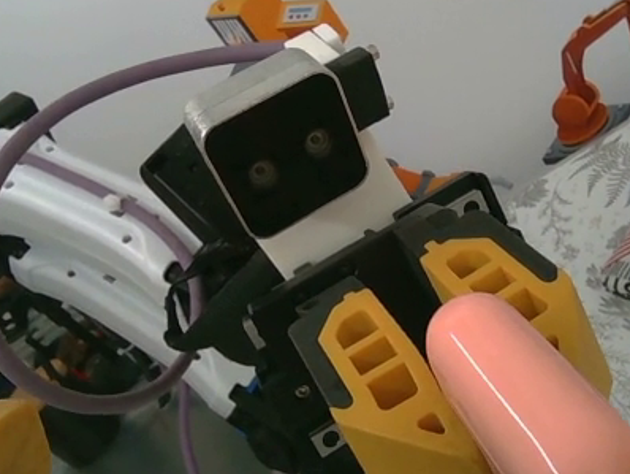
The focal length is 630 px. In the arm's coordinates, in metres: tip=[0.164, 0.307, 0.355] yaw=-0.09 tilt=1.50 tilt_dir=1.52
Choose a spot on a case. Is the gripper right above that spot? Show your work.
Case: pixel (546, 436)
Where the gripper would land: below the image
Offset right in the image ≈ 0.023 m
Offset up in the image ≈ 0.005 m
Image right, in the arm's axes = (cos(yaw), sin(yaw)) = (cos(-0.09), sin(-0.09)) = (0.996, -0.090)
Image up, in the arm's axes = (-sin(yaw), cos(yaw)) = (0.090, 0.996)
Move = offset right · image right + offset up · image up = 0.023 · (0.996, -0.090) + 0.005 · (0.090, 0.996) = (0.023, 0.003) m
Goal = tip + move = (0.164, 0.307) + (0.023, 0.003) = (0.187, 0.310) m
Length of the move = √(0.023² + 0.003²) = 0.023 m
Lined up (within 0.02 m)? 0.023 ≥ 0.02, so no
